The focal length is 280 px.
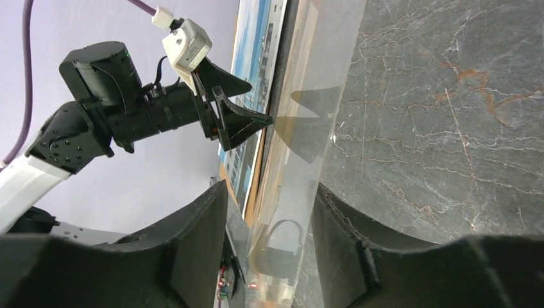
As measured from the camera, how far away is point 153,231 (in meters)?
0.080

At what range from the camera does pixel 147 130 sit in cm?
34.7

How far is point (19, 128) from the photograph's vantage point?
68.7 cm

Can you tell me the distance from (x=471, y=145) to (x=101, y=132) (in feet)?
1.206

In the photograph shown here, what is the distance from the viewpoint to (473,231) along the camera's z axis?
0.148 m

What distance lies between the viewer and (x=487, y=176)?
0.468 feet

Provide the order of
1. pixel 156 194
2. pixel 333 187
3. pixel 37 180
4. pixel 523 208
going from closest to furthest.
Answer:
pixel 523 208 < pixel 333 187 < pixel 37 180 < pixel 156 194

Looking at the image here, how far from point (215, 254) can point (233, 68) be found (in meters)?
0.621

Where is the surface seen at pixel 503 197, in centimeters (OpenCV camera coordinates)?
(11.5, 2.1, 13.6)

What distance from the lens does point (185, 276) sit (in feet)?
0.243

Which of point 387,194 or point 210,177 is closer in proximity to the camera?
point 387,194

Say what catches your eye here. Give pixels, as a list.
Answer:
- clear pane (321, 77)

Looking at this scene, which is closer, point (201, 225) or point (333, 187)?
point (201, 225)

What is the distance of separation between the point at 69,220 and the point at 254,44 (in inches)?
29.59

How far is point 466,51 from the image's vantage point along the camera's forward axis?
15.6 centimetres

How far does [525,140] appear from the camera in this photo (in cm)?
12.9

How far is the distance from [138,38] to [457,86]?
0.741 m

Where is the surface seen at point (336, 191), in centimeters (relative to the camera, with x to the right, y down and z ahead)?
(6.3, 3.5, 26.3)
